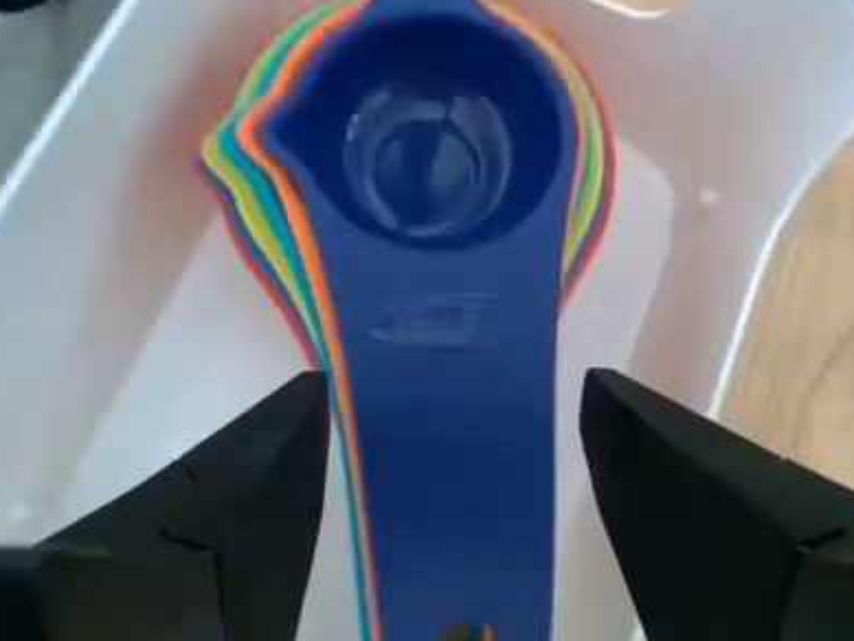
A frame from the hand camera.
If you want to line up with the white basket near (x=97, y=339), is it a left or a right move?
left
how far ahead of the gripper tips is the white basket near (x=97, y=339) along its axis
approx. 0.07 meters
